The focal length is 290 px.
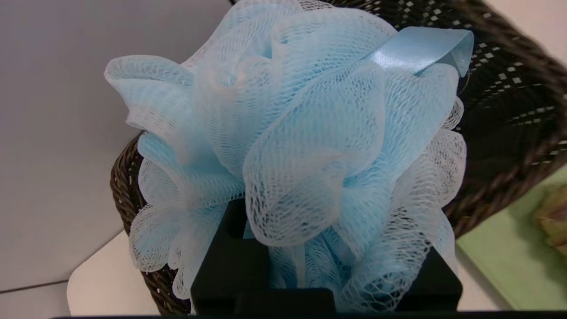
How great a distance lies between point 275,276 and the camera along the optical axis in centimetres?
10.9

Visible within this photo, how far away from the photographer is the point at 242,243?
0.108 metres

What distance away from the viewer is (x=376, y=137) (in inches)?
4.00

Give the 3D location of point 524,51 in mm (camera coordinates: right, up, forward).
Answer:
(140, 64, 164)

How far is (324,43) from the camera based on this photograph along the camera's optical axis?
0.109 m

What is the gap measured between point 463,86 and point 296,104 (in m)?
0.172

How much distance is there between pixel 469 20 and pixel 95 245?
0.450 m

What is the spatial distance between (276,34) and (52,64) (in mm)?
157

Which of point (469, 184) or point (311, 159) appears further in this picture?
point (469, 184)

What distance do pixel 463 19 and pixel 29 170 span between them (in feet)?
1.108

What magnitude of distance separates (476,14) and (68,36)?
250 mm

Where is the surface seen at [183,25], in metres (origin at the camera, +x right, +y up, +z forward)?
(-0.070, 0.097, 0.201)

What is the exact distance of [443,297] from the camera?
0.092 meters

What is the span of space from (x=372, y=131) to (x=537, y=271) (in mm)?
222

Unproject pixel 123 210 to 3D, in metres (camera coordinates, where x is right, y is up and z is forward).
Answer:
(-0.132, -0.041, 0.235)

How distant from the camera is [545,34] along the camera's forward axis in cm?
25.5

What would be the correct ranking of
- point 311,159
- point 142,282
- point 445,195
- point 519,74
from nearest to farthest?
point 311,159 < point 445,195 < point 519,74 < point 142,282

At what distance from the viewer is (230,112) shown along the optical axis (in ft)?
0.355

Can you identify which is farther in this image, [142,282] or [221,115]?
[142,282]

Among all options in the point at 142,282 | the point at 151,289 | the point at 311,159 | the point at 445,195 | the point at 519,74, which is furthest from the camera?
the point at 142,282

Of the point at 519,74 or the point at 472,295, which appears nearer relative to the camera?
the point at 519,74

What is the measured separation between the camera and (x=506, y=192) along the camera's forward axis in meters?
0.159

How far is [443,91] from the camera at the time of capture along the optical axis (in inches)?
4.25
